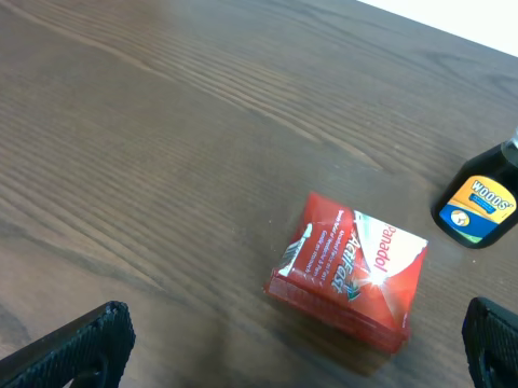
Which direction, right or left, would you tug the red box at pixel (345, 275) to get it farther from the middle of the image? -> Right
Should a planner that only sees the right half of the picture be able to grasp the dark bottle at pixel (489, 197)? -> Yes
